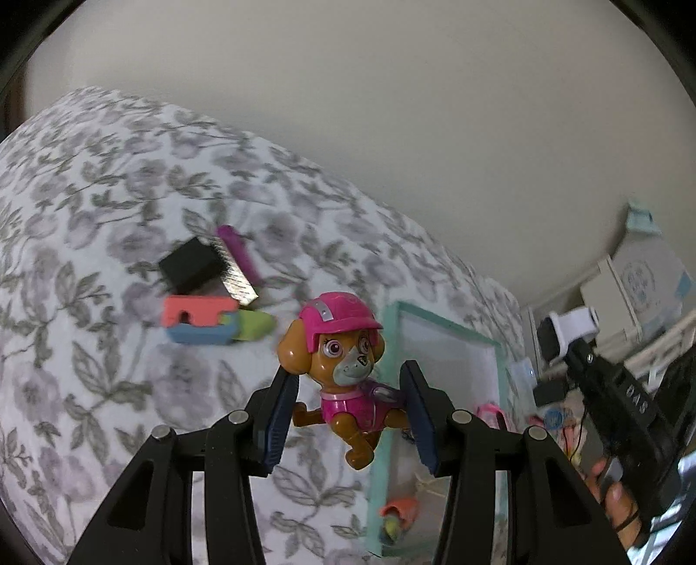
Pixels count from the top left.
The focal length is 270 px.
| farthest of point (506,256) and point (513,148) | point (506,256) |
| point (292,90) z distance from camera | 332 mm |
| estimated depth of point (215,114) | 360 mm |
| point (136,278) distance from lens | 204 mm |
